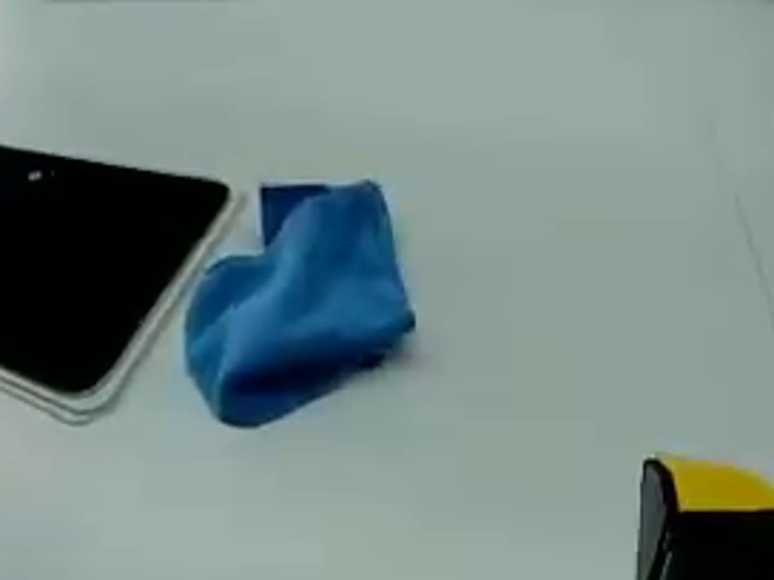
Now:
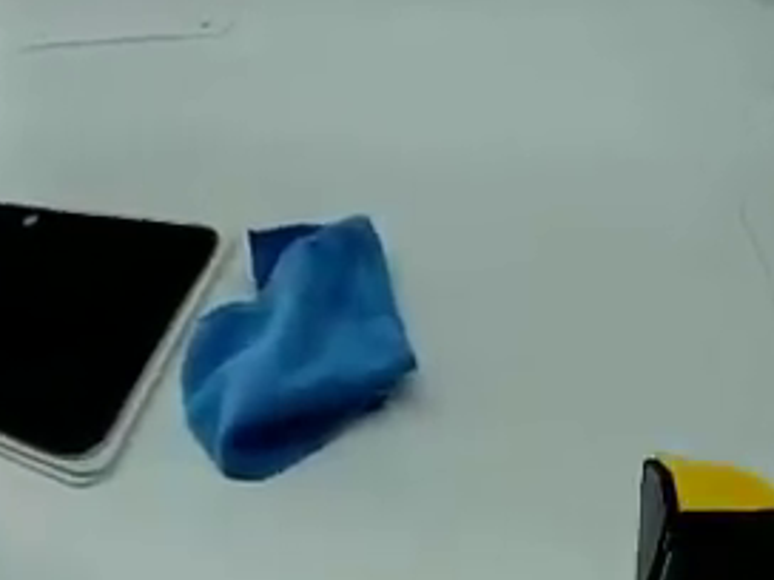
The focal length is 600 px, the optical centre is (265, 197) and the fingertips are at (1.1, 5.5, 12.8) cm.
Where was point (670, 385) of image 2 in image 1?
[661, 375]
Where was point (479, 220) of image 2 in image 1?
[484, 194]
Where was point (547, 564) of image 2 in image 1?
[537, 535]
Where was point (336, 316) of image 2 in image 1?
[339, 274]
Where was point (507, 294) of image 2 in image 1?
[508, 267]
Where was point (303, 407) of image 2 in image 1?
[302, 359]
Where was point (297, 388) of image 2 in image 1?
[297, 339]
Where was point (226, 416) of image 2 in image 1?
[226, 364]
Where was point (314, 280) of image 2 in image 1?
[319, 238]
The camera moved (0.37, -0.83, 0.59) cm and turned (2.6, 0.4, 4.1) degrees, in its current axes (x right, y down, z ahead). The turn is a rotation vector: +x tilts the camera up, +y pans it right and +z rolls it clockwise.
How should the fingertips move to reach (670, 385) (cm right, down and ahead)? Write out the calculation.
In image 1: (661, 375)
Lens distortion: too large to triangulate
Depth by eye: about 20.7 cm
Right of the camera: about 17.5 cm
Down from the camera: about 8.2 cm
From the fingertips = (right, down, depth) - fingertips = (17.5, 8.2, 20.7) - (1.1, 5.5, 12.8) = (16.4, 2.7, 7.9) cm
Is that point where the fingertips would close? no
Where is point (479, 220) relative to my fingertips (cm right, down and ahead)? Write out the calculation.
In image 1: (484, 194)
Lens distortion: too large to triangulate
Depth by eye: about 31.6 cm
Right of the camera: about 11.8 cm
Down from the camera: about 1.3 cm
From the fingertips = (right, down, depth) - fingertips = (11.8, 1.3, 31.6) - (1.1, 5.5, 12.8) = (10.7, -4.2, 18.8) cm
Is that point where the fingertips would close? no
